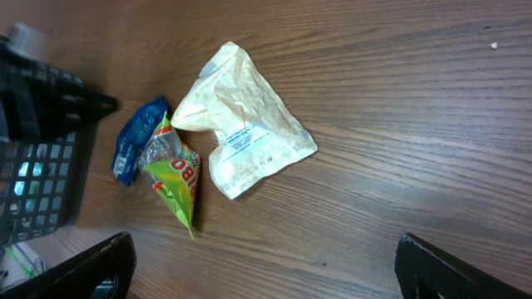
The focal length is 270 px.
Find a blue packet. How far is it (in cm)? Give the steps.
Pixel: (135, 133)
Opposite edges: (116, 176), (153, 100)
Size in the image = sqrt((153 - 116)^2 + (176 - 100)^2) = 85 px
Actual size ≈ 15.5 cm
Depth = focal length * actual size / size in the image = 270 * 15.5 / 85 = 49.2 cm
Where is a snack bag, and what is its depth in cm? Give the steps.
Pixel: (169, 161)
Opposite edges: (157, 192), (200, 159)
Size in the image = sqrt((200 - 157)^2 + (192 - 159)^2) = 54 px
Actual size ≈ 8.1 cm
Depth = focal length * actual size / size in the image = 270 * 8.1 / 54 = 40.5 cm
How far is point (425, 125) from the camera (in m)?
0.274
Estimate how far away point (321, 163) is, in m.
0.327
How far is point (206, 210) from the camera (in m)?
0.411
